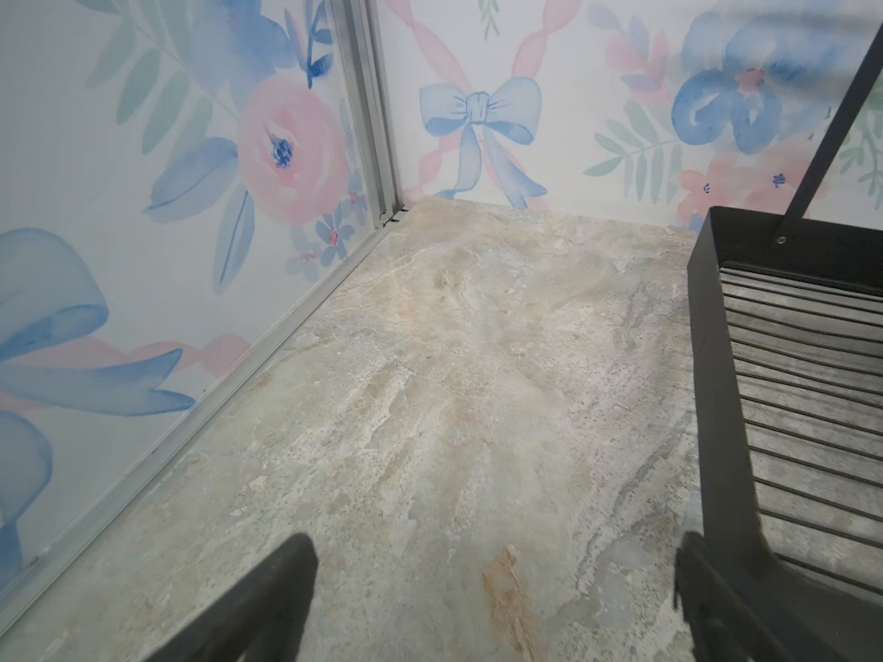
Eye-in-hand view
From fingertips to the dish rack near <863, 550>, what's the distance? I need it in inches. Reply in plain English.
Answer: Straight-line range from the fingertips to the dish rack near <863, 550>: 8.4 in.
